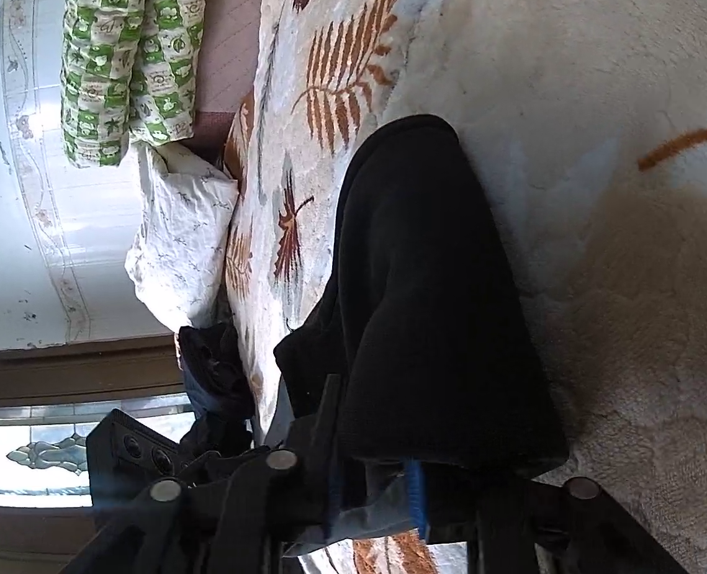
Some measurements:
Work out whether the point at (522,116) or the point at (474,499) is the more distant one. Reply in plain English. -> The point at (522,116).
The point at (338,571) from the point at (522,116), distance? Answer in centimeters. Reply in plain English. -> Straight line: 36.9 centimetres.
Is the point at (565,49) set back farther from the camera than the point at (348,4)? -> no
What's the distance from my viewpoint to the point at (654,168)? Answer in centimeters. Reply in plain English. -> Its depth is about 6.9 centimetres.
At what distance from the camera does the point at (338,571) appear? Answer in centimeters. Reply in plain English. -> The camera is 28.0 centimetres from the point at (338,571).
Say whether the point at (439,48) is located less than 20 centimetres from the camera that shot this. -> yes
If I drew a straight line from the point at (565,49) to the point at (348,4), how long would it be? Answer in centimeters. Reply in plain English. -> Close to 19.3 centimetres.
